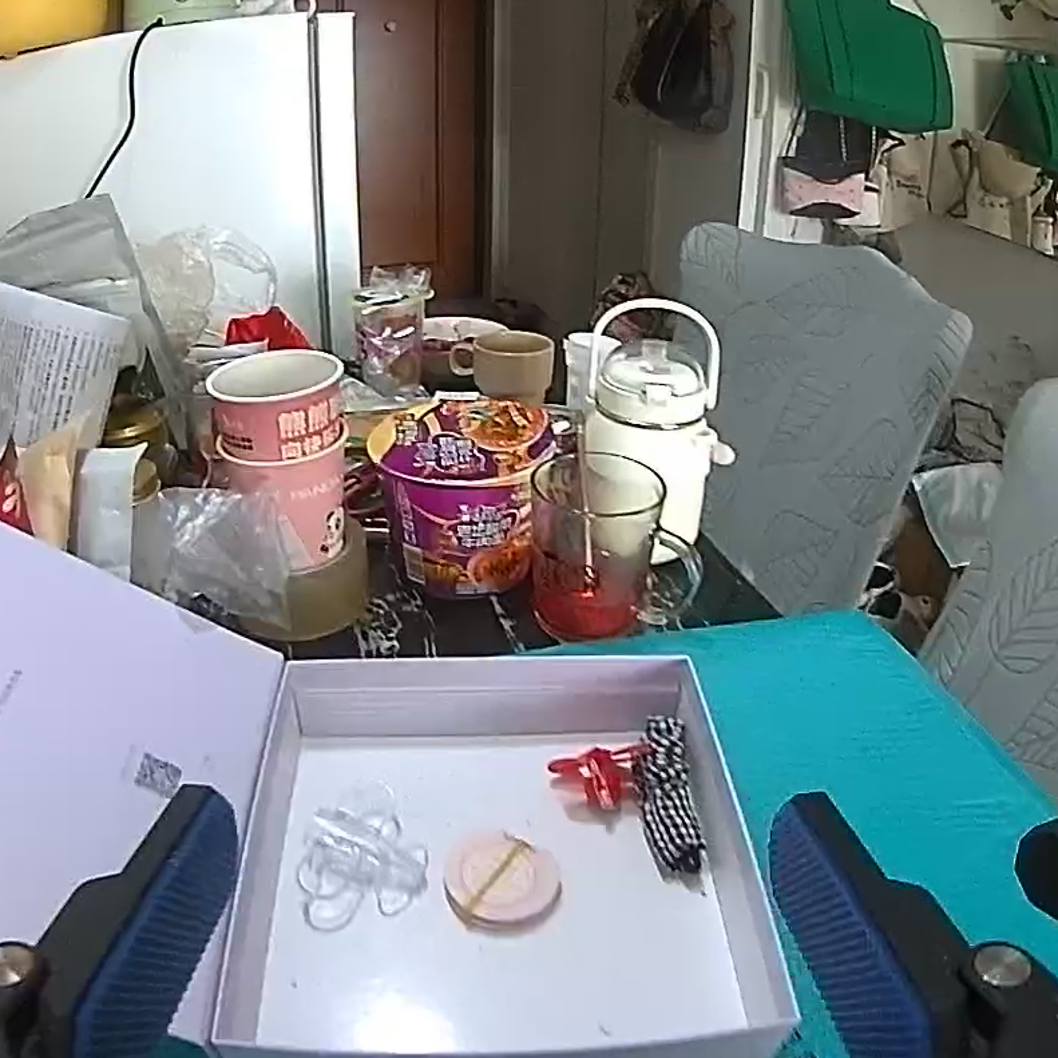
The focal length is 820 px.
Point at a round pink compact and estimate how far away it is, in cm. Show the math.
Position in the image: (503, 878)
Edge pixels: (444, 885), (559, 876)
Size in the image = √((559 - 444)² + (885 - 876)²) = 115 px
Physical size ≈ 5.5 cm
Depth = focal length × physical size / size in the image = 820 × 5.5 / 115 = 39.2 cm
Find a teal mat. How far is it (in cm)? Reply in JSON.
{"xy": [835, 728], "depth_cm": 46.5}
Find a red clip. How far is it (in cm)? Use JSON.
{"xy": [594, 775], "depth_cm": 40.9}
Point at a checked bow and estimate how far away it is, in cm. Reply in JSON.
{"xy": [670, 788], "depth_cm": 40.0}
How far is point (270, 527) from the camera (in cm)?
48.4
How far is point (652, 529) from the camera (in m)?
0.50
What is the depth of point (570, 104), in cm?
292.9
